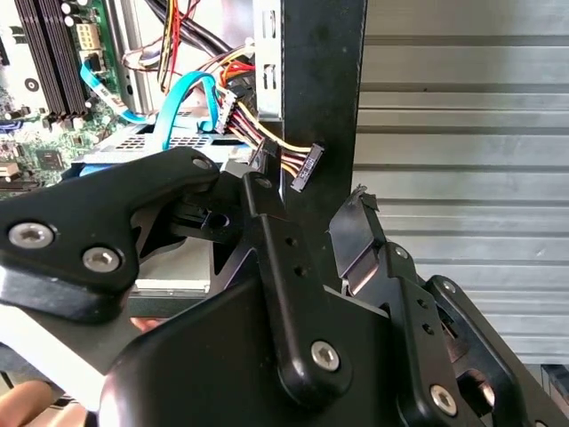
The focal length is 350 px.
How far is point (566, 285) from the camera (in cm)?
43.7
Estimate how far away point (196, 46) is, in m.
0.265
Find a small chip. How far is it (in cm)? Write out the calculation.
Position in the image: (50, 160)
Edge pixels: (38, 160), (61, 160)
Size in the image = 61 - 38 = 23 px
True size: about 2.4 cm
Distance = focal length * true size / size in the image = 350 * 2.4 / 23 = 36.5 cm
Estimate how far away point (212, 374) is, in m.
0.059
